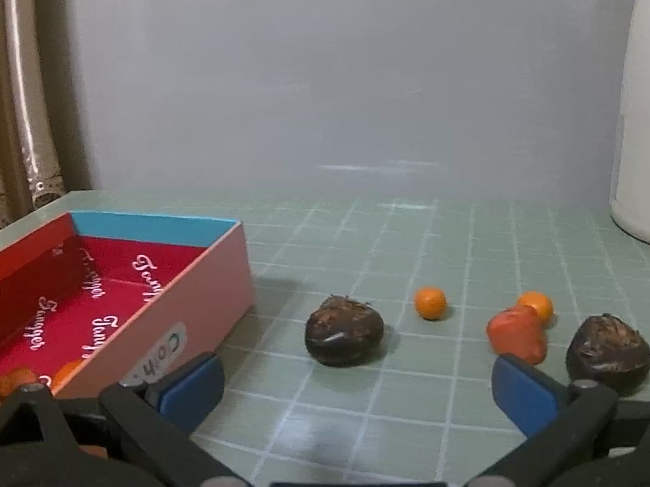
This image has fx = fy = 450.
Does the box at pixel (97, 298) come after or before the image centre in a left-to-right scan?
before

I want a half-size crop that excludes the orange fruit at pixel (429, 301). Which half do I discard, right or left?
right

